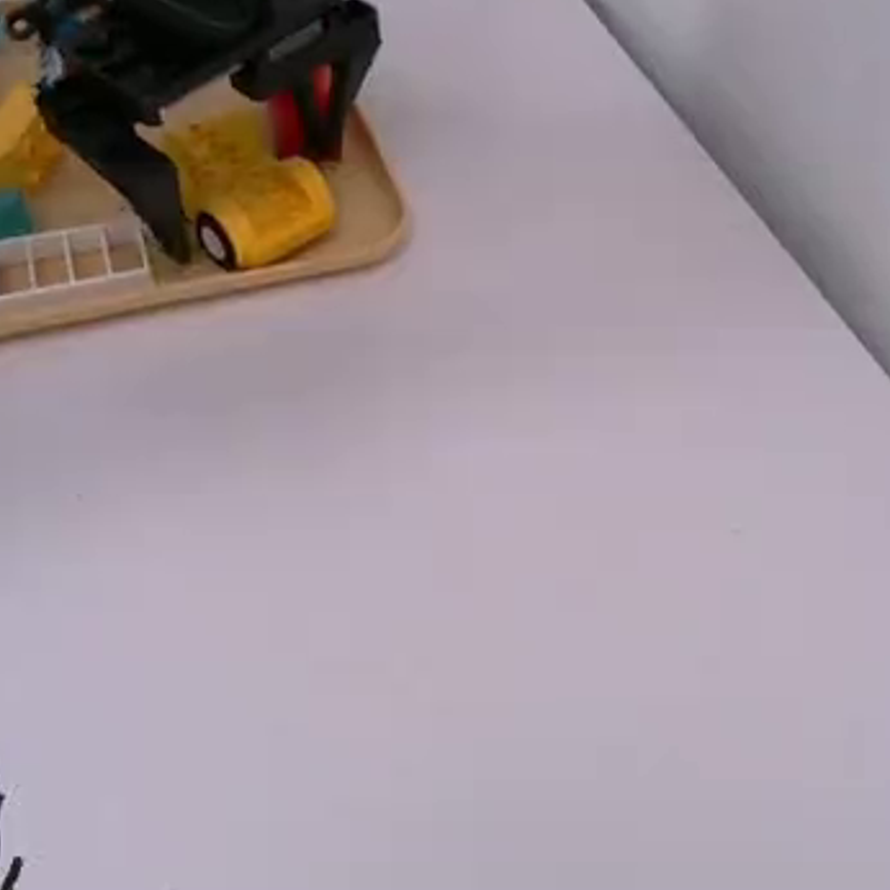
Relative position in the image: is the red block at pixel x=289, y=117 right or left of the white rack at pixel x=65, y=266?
Right.
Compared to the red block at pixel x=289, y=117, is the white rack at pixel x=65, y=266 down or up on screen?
Down.
